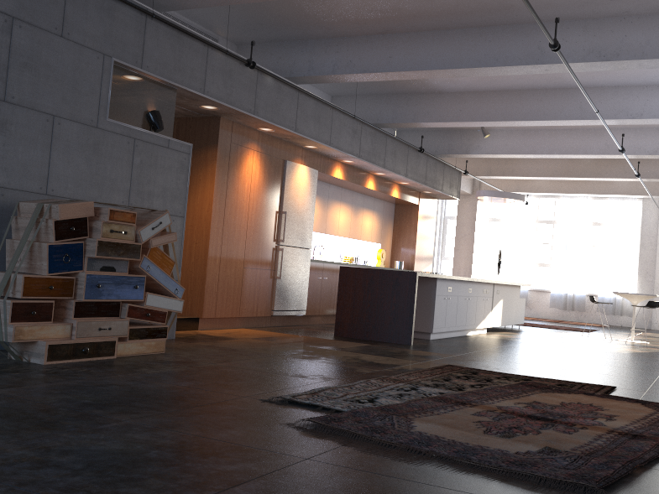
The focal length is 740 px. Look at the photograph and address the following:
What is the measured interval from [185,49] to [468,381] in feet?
15.1

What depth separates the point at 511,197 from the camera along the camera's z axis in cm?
1496

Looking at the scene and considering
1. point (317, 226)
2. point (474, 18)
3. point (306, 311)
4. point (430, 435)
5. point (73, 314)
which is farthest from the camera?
point (317, 226)

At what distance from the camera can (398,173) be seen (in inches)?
525

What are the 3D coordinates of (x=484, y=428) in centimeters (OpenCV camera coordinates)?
(90, 105, 429)

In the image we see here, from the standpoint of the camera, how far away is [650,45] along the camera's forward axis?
7995 mm

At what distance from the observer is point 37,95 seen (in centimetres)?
642

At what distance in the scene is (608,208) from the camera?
21606 mm

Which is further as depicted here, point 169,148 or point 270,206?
point 270,206

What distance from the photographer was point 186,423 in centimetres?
398

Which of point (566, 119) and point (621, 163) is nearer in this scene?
point (566, 119)

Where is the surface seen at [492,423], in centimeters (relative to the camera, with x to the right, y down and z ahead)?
(98, 106, 442)

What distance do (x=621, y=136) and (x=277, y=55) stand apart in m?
6.97

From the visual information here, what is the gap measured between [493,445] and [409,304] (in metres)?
5.89

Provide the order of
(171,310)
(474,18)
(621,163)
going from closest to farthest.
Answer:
(171,310)
(474,18)
(621,163)

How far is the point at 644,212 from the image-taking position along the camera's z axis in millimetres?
21154

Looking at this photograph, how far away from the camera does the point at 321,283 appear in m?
12.1

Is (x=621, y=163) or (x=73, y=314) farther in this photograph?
(x=621, y=163)

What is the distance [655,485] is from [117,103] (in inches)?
233

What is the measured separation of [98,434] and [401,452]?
4.81 feet

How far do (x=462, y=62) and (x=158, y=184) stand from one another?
3.94 metres

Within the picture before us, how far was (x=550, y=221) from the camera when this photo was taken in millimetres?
22495

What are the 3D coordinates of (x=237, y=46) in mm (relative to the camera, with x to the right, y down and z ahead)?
(-1308, -2843, 10603)
